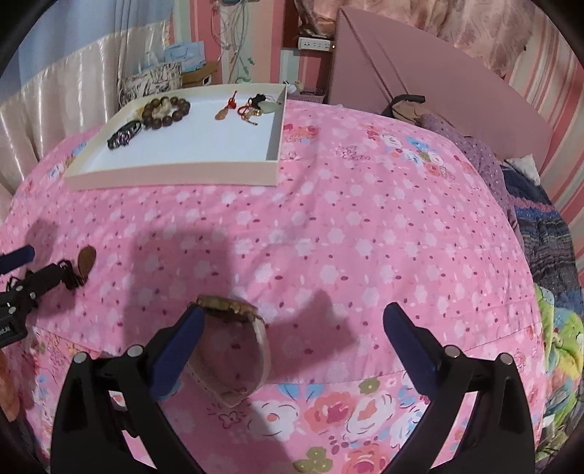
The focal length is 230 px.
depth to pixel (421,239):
20.3 cm
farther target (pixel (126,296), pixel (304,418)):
pixel (126,296)
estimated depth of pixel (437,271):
18.5 cm
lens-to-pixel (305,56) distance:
80.8 cm
